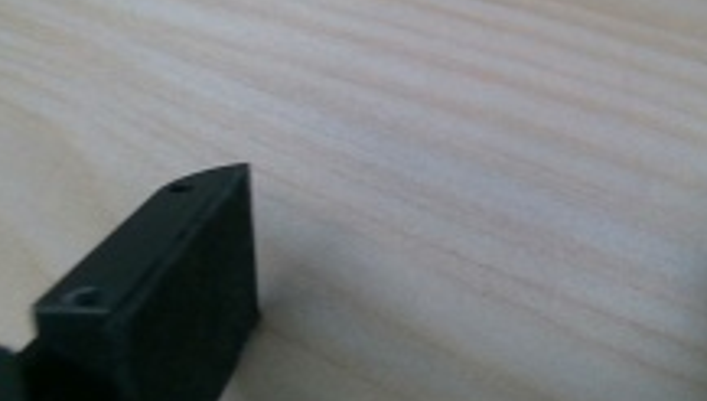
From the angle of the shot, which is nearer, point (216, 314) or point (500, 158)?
point (216, 314)

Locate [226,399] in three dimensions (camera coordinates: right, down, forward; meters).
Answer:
(-0.017, 0.027, 0.102)

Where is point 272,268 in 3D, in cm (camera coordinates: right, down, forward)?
(-1.2, 1.0, 11.0)

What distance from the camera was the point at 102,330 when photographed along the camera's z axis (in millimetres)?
61

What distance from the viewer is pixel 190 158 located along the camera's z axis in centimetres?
12.0

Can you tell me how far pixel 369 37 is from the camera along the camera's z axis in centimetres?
12.7

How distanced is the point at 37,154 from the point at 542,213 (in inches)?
3.26

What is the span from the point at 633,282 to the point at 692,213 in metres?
0.015

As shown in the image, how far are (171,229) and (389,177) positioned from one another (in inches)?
1.86

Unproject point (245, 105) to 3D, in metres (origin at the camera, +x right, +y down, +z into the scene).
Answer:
(-0.018, -0.016, 0.123)

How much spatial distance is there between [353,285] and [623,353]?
0.040 m

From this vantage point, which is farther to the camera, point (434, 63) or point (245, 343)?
point (434, 63)

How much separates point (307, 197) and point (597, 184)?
4.6cm

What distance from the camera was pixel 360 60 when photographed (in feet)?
0.410

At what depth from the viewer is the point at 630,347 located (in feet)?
0.321

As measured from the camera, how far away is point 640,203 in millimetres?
107

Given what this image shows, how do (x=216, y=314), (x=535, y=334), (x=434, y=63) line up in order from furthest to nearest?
(x=434, y=63) > (x=535, y=334) > (x=216, y=314)

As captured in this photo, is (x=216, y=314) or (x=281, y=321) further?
(x=281, y=321)

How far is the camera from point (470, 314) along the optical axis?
103 mm

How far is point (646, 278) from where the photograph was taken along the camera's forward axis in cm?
10.2

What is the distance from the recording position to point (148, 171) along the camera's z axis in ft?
0.392

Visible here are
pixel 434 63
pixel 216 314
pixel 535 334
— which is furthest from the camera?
pixel 434 63
